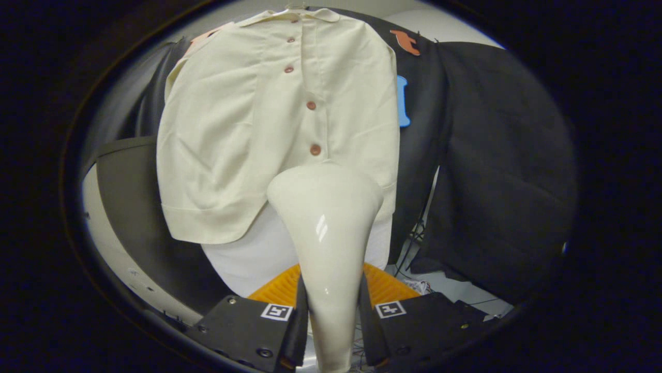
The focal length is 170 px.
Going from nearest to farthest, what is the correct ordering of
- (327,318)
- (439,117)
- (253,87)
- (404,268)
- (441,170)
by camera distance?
(327,318), (253,87), (439,117), (441,170), (404,268)

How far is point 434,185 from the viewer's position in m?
0.894

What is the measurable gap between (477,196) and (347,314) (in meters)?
0.938

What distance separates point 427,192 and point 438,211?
0.645 feet

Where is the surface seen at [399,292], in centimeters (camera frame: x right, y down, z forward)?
(4.1, 7.3, 8.4)

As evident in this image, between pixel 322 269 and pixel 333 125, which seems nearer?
pixel 322 269

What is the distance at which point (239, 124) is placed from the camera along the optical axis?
185mm

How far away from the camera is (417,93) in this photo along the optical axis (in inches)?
23.19

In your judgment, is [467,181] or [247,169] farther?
[467,181]

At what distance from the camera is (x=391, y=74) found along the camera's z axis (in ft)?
0.739

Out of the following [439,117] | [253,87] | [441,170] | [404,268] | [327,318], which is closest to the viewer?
[327,318]

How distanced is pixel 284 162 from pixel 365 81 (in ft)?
0.652

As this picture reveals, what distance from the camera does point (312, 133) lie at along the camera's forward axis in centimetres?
22.1

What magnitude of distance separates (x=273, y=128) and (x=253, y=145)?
0.036 m

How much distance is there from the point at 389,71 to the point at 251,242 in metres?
0.404

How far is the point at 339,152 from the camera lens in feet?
0.761

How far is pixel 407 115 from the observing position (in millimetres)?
618

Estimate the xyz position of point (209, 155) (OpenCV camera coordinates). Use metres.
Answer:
(-0.172, -0.059, 0.181)

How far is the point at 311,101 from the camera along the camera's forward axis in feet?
0.683

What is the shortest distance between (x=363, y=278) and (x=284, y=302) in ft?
0.198

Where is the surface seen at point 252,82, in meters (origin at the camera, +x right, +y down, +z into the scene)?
(-0.118, -0.183, 0.170)

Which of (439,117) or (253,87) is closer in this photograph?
(253,87)

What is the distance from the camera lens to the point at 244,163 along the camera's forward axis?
0.655ft
